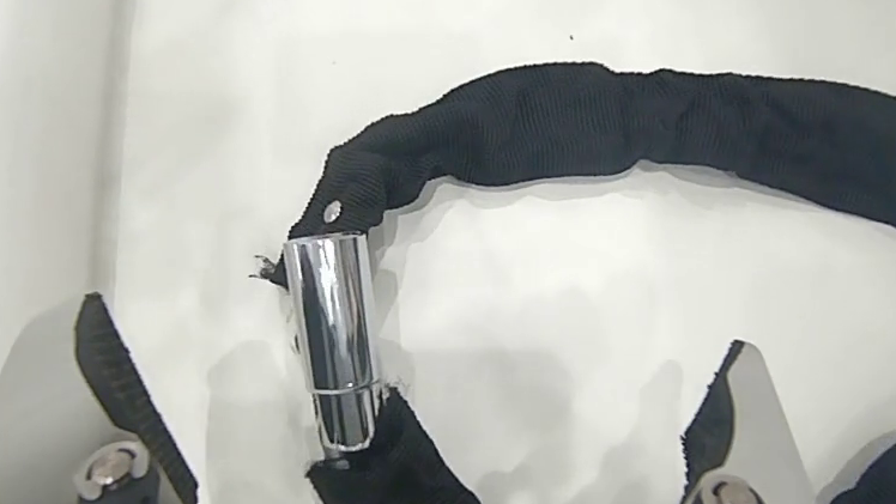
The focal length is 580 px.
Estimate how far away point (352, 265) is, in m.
0.125
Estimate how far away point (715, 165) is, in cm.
16.4
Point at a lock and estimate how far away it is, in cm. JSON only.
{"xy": [332, 347], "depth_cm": 12.6}
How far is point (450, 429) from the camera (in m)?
0.156
